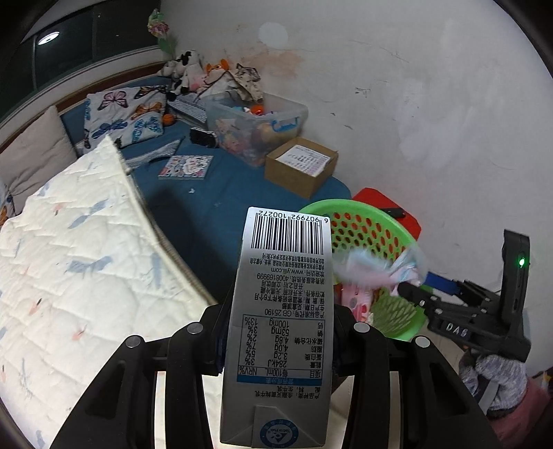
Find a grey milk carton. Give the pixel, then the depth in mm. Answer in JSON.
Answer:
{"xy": [282, 321], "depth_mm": 78}

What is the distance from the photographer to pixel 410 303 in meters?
0.301

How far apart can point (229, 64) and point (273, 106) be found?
1.526 ft

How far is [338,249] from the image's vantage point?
17.68 inches

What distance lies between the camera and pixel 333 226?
402mm

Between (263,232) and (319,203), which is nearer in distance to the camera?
(263,232)

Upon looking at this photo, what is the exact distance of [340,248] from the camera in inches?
17.68

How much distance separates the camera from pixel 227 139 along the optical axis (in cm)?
86.2

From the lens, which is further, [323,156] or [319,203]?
[323,156]

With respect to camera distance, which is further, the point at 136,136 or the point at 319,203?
the point at 136,136

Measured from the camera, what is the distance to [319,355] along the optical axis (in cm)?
7.1

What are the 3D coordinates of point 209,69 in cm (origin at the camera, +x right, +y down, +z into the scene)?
(-40.0, -100.3, 95.2)

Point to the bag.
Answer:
(377, 269)

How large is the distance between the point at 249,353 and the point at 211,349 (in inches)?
0.57

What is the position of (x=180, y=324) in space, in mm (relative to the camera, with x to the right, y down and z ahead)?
(-90, 85, 176)

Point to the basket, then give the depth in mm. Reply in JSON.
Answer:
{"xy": [363, 225], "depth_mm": 394}

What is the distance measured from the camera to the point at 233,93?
89.7 centimetres

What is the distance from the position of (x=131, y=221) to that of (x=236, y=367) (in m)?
0.263

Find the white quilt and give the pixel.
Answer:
[69, 259]

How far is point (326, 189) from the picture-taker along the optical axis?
0.833 meters

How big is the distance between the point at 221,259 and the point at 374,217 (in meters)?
0.409
